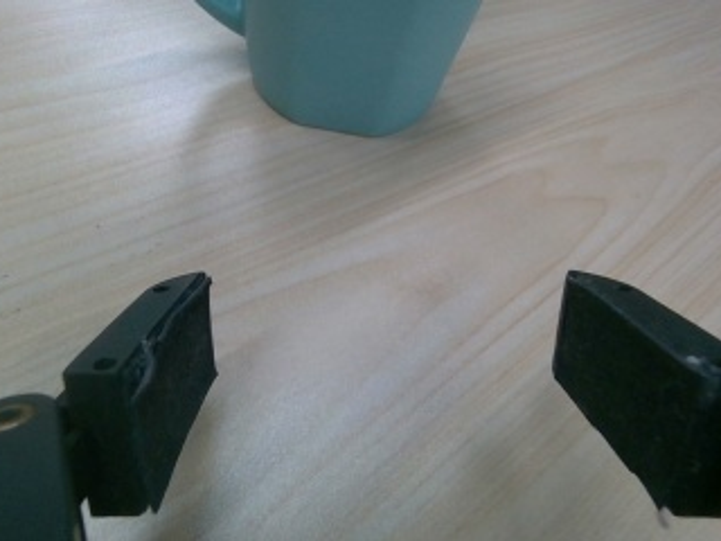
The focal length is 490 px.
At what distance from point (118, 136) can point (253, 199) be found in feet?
0.165

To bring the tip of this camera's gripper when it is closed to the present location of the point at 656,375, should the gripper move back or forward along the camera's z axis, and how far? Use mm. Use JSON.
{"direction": "back", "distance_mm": 40}

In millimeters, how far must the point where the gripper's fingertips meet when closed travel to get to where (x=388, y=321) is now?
22

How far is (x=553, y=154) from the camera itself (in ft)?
0.625

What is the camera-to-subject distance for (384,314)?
0.136 m

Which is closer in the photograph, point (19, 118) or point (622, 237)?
point (19, 118)

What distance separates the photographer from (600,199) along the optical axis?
7.08 inches

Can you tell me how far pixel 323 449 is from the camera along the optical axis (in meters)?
0.113

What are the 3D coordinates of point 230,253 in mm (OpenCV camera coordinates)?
(-37, -5, 138)

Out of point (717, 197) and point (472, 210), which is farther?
point (717, 197)

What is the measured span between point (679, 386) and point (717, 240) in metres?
0.140

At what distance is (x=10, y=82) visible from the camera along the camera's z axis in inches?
6.27

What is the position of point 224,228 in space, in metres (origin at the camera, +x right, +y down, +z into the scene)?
(-0.040, -0.012, 0.142)

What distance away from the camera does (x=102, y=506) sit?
67 millimetres

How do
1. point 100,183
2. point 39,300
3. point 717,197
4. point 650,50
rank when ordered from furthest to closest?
point 650,50, point 717,197, point 100,183, point 39,300

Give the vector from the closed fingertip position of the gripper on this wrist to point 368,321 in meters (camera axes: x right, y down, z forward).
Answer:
(-0.002, 0.006, 0.020)

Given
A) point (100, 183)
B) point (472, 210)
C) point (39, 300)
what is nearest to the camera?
point (39, 300)

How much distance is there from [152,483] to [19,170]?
0.118 meters

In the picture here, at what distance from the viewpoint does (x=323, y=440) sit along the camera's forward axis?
11.4 cm

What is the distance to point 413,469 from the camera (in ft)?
0.376

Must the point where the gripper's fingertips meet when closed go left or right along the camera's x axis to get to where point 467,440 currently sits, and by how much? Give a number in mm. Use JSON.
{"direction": "right", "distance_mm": 22}

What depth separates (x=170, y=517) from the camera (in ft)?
0.327

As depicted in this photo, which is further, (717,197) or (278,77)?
(717,197)

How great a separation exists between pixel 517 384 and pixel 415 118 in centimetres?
10.1

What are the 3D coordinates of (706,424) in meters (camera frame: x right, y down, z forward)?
(0.046, 0.021, 0.067)

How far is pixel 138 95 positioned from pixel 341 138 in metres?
0.072

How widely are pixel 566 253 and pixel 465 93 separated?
0.269 feet
